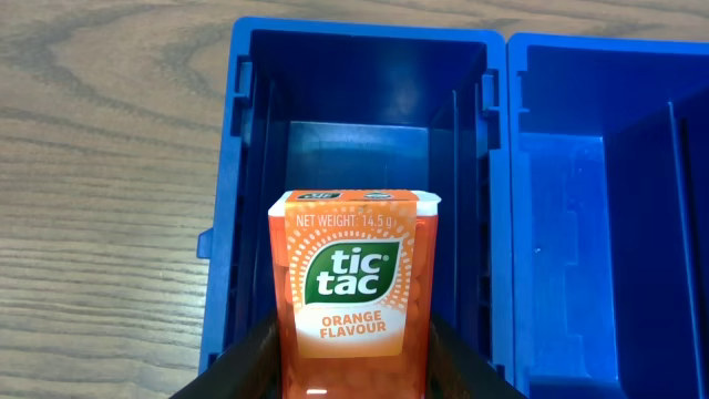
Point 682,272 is 4.3 cm above the work surface.
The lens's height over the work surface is 20.3 cm.
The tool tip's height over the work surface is 10.2 cm.
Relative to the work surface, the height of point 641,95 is 5.2 cm.
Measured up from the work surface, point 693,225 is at 4.9 cm.
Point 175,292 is 0.0 cm above the work surface.
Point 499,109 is 8.6 cm above the work surface.
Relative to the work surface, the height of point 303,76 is 5.4 cm.
